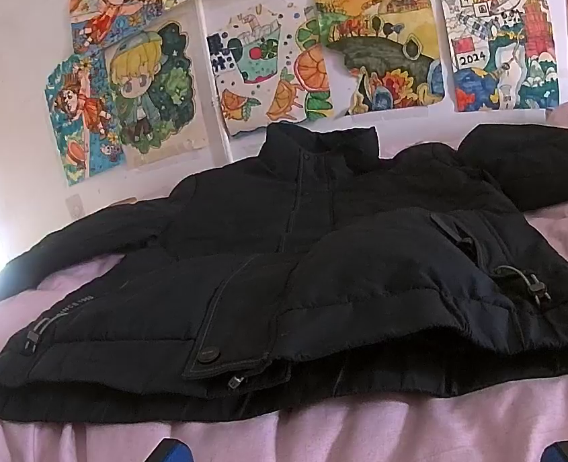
Question: How far is the spot at (360, 202) from me, looking through this camera? [millimeters] Number only.
Answer: 573

Question: How far is the spot at (123, 296) from me, looking through this camera? [millimeters] Number only.
Answer: 293

Question: How far is the spot at (208, 226) from me, looking through this camera? [millimeters] Number only.
Answer: 595

Question: How far is the spot at (519, 128) from me, looking through this camera? [millimeters] Number only.
Answer: 555

Question: How far is the spot at (122, 461) from me, looking through this camera? [millimeters] Number only.
Answer: 208

